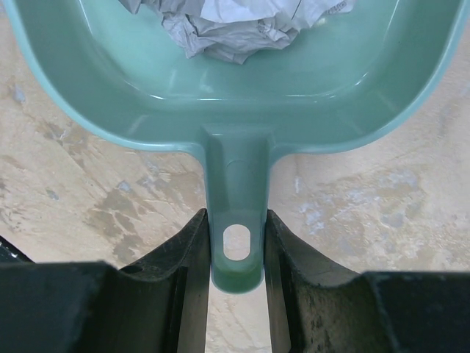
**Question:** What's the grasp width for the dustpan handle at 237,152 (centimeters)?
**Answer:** approximately 2.5 cm

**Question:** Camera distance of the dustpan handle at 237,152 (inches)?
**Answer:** approximately 4.5 in

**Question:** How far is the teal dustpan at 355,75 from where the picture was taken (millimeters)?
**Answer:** approximately 124 mm

